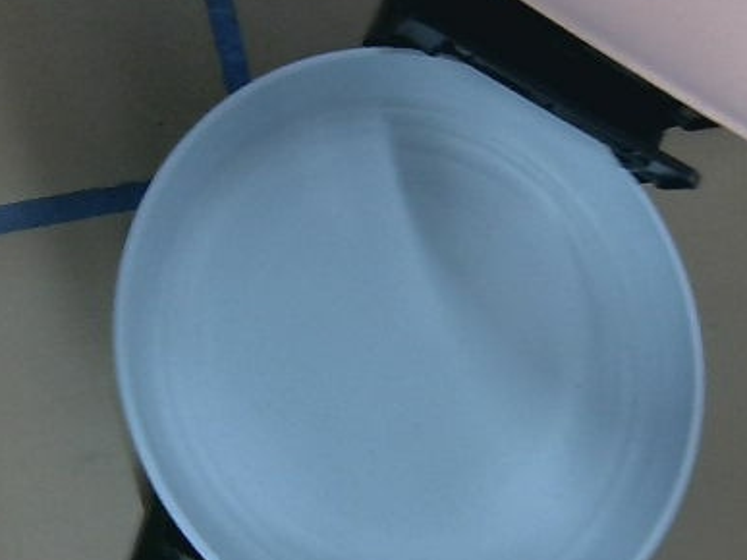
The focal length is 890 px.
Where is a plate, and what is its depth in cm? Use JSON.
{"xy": [408, 354], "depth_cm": 32.5}
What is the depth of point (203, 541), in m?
0.256
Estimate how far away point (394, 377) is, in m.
0.323
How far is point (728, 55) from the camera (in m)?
0.180
